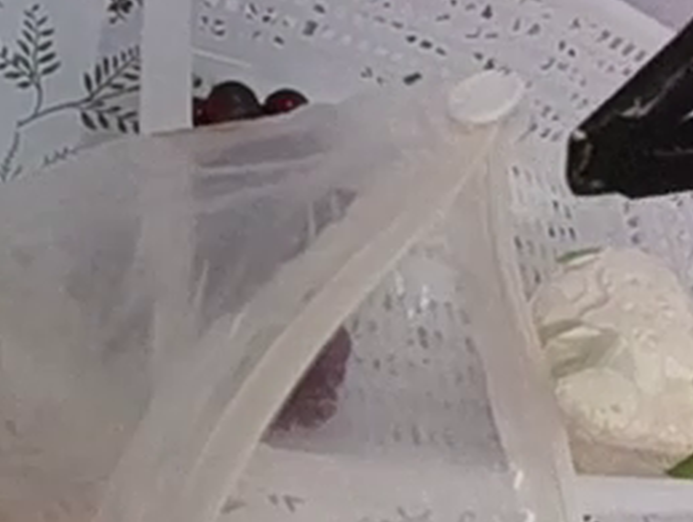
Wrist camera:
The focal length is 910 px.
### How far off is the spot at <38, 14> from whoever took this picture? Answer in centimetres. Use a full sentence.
The z-distance from the camera to the spot at <38, 14> is 38.6 cm.

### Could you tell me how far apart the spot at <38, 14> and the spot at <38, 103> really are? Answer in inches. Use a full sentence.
The spot at <38, 14> and the spot at <38, 103> sit about 2.0 in from each other.

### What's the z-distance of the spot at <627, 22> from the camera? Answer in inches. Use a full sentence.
From where the picture was taken, the spot at <627, 22> is about 18.6 in away.

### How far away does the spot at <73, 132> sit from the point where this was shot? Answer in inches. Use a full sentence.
From where the picture was taken, the spot at <73, 132> is about 14.6 in away.

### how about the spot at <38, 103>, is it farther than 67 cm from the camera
no

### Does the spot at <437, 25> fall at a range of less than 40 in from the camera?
yes

